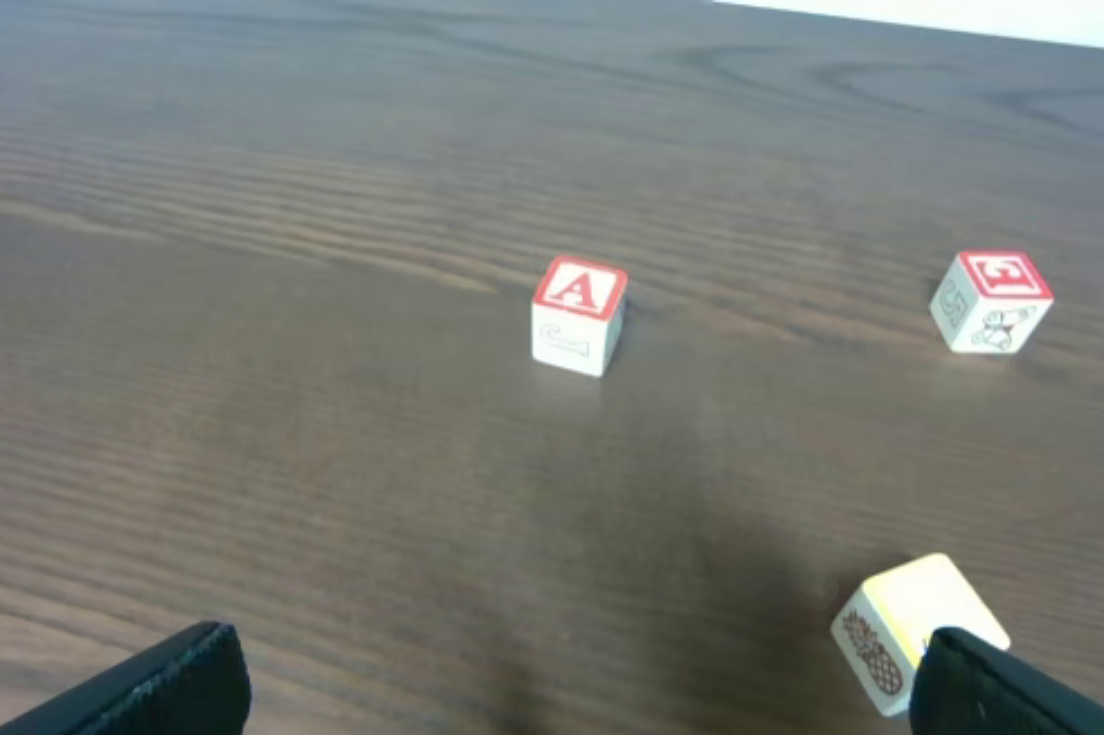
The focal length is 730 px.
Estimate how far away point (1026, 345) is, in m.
0.312
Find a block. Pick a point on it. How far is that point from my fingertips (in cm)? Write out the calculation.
Where the fingertips would meet: pixel (566, 664), depth ≈ 9.5 cm
Block: pixel (916, 599), depth ≈ 19.9 cm
Ahead = object depth − fingertip depth = 19.9 − 9.5 = 10.4 cm
Right of the fingertips ≈ 9.5 cm
Down from the fingertips ≈ 1.9 cm
Total distance = √(ahead² + right² + down²) = √(10.4² + 9.5² + 1.9²) = 14.2 cm
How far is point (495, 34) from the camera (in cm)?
48.1
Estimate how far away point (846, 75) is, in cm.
46.4
